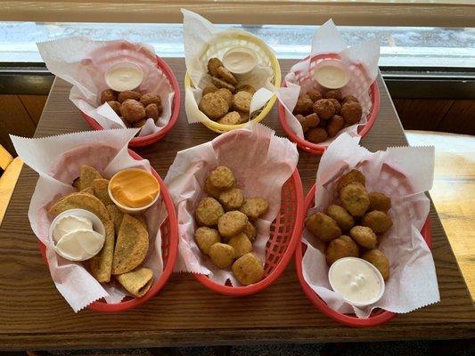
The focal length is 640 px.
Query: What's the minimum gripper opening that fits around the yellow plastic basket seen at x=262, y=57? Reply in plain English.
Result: I'd put it at 0.143 m.
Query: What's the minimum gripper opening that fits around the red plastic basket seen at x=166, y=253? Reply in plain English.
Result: I'd put it at 0.152 m.
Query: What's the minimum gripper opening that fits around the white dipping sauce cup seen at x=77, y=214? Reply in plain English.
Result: I'd put it at 0.062 m.
